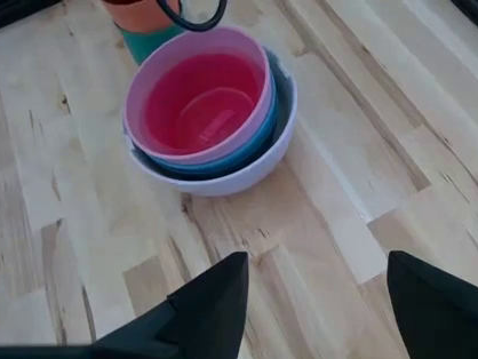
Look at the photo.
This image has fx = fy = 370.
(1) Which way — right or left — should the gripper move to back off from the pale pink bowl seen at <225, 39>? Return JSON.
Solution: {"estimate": "right"}
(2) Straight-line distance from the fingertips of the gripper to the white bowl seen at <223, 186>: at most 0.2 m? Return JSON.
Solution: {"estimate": false}
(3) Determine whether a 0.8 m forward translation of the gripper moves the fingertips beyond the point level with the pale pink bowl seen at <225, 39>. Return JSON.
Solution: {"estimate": true}
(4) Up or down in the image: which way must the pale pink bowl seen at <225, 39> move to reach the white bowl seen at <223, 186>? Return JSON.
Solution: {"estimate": "down"}
